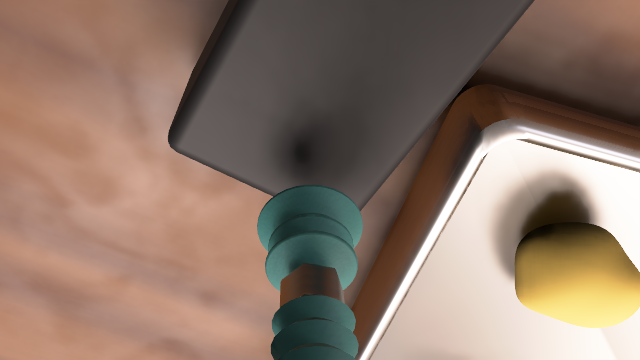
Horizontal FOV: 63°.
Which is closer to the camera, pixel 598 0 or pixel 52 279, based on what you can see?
pixel 598 0

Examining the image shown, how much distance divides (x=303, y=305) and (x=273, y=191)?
4.7 centimetres

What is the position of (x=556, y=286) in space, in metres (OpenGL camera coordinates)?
(0.083, -0.037, -0.184)

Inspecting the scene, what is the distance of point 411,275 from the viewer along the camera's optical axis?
0.583 feet

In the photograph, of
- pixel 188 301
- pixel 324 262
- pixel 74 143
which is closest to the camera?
pixel 324 262

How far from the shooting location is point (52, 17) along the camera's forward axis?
0.503 ft

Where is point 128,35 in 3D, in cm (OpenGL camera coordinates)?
(-5.7, 4.3, -15.7)

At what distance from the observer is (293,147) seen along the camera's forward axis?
129 millimetres

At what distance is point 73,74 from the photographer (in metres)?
0.16

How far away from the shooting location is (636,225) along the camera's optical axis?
8.03 inches

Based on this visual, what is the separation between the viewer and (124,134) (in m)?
0.18

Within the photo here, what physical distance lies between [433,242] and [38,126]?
0.14 m

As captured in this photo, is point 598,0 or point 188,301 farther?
point 188,301

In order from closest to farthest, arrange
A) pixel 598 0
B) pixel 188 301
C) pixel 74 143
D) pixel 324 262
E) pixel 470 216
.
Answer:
1. pixel 324 262
2. pixel 598 0
3. pixel 74 143
4. pixel 470 216
5. pixel 188 301

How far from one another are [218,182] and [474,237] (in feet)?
0.33

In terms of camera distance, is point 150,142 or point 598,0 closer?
point 598,0

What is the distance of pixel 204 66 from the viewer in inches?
4.70

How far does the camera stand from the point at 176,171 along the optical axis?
185mm

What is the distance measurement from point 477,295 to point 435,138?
0.08m

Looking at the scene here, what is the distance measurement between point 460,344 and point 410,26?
17.3 centimetres

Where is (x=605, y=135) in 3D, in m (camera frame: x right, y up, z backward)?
(0.086, 0.013, -0.159)

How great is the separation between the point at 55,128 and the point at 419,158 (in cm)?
12.4

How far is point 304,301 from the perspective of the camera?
0.10 meters
